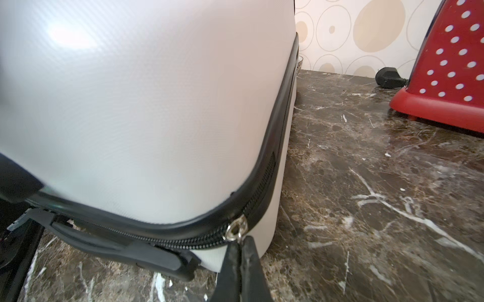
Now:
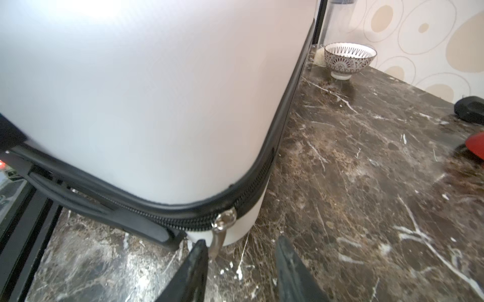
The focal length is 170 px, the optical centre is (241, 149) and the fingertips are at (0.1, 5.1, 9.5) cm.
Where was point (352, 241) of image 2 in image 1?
[318, 226]
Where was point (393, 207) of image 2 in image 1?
[347, 180]
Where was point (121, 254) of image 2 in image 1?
out of view
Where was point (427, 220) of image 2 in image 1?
[378, 180]
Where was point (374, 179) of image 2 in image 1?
[326, 161]
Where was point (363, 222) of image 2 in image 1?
[324, 203]
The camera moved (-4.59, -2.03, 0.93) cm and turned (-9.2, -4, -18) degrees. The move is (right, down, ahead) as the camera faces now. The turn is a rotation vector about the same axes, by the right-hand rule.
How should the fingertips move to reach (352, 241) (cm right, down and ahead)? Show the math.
In image 1: (318, 226)
Lens distortion: small
Corrected for the turn = (318, 226) rotated by (9.2, 4, 18) degrees = (304, 218)
Shift in x = 304 − 352 = -48 px
Pixels from centre = 304 − 241 = 63 px
Depth = (focal length × move right − pixels from centre × move ahead) ÷ shift = (170 × (-4.59) − 63 × 0.93) ÷ (-48) = (-780.3 − 58.59) ÷ (-48) = -838.89 ÷ (-48) = 17.5 cm
Right of the camera ≈ 11.5 cm
Down from the camera ≈ 8.9 cm
Offset = (right, down, depth) − fingertips = (11.5, 8.9, 17.5) − (0.1, 5.1, 9.5) = (11.4, 3.8, 8.0) cm
Is that point where the fingertips would close? no
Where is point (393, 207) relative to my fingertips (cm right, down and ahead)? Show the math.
In image 1: (347, 180)
Lens distortion: small
Corrected for the turn = (347, 180) rotated by (9.2, 4, 18) degrees = (349, 187)
Shift in x = 349 − 393 = -44 px
Pixels from centre = 349 − 241 = 108 px
Depth = (focal length × move right − pixels from centre × move ahead) ÷ shift = (170 × (-4.59) − 108 × 0.93) ÷ (-44) = (-780.3 − 100.44) ÷ (-44) = -880.74 ÷ (-44) = 20.0 cm
Right of the camera ≈ 18.0 cm
Down from the camera ≈ 6.4 cm
Offset = (right, down, depth) − fingertips = (18.0, 6.4, 20.0) − (0.1, 5.1, 9.5) = (17.9, 1.3, 10.5) cm
Is that point where the fingertips would close? no
